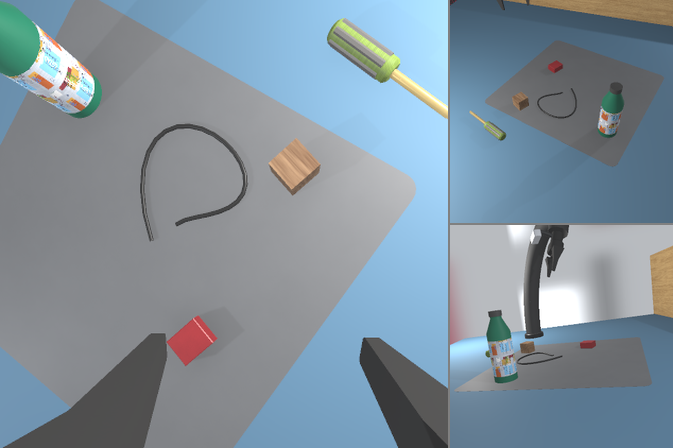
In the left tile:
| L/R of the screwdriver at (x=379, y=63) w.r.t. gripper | right |
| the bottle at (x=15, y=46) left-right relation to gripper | left |
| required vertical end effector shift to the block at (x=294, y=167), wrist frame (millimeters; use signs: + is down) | -30 |
